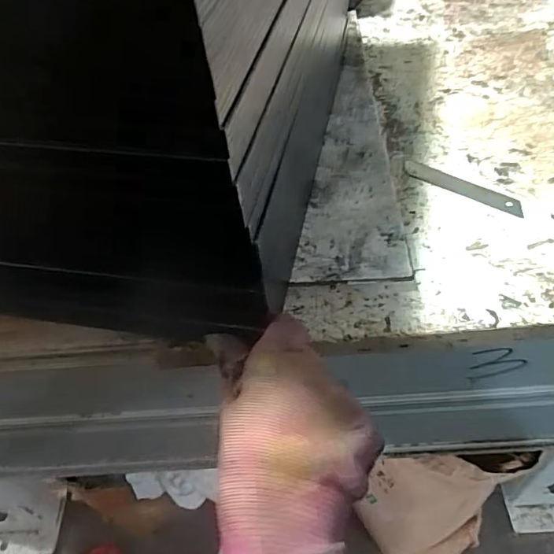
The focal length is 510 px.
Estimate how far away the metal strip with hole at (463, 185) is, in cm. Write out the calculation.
Edge pixels: (404, 165), (522, 210)
Physical span: about 9.7 cm
Span in the image = sqrt((522 - 404)^2 + (210 - 165)^2) = 126 px
Depth = focal length * physical span / span in the image = 510 * 9.7 / 126 = 39.3 cm
